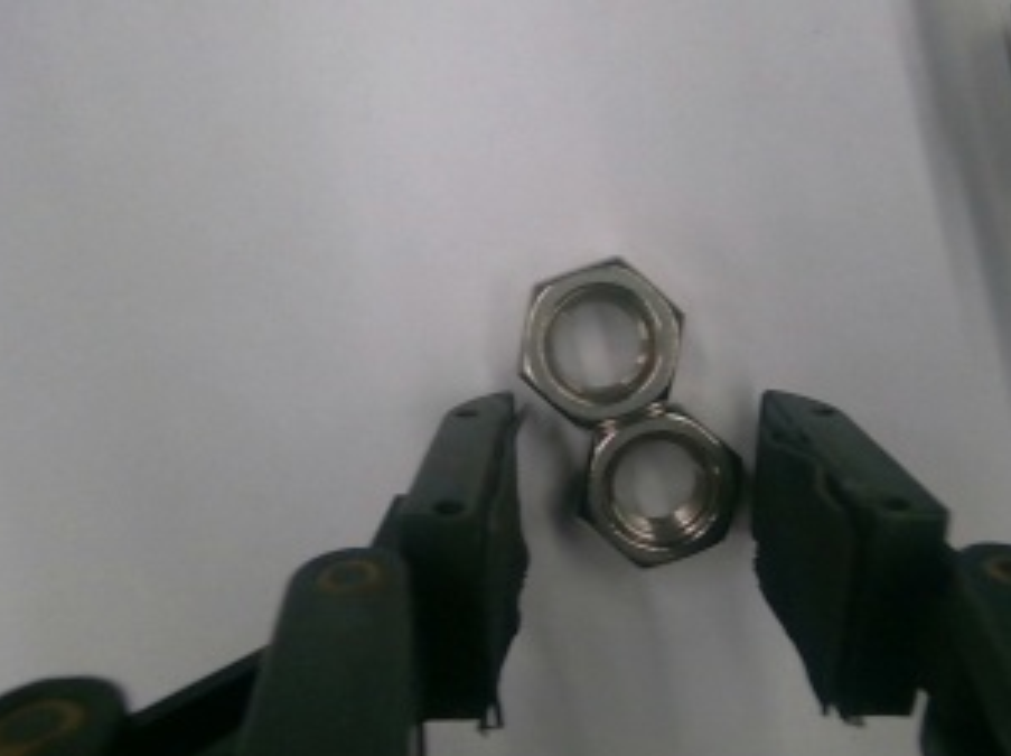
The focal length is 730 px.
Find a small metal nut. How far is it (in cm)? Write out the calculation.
Pixel: (606, 280)
Opposite edges: (522, 367), (679, 318)
Span in pixels = √((679 - 522)² + (367 - 318)²) = 164 px
Actual span ≈ 2.2 cm
Distance = focal length × actual span / span in pixels = 730 × 2.2 / 164 = 9.8 cm
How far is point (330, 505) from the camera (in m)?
0.107
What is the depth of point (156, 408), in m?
0.105
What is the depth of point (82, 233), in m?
0.102
